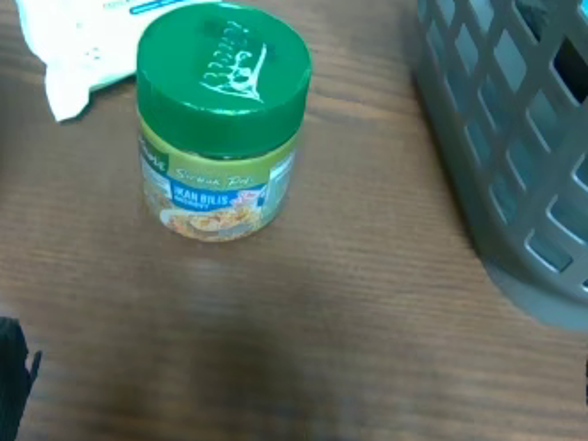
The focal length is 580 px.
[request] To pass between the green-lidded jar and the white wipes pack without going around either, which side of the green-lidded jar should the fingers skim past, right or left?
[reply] left
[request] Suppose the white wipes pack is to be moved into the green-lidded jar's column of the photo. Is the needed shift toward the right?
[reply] yes
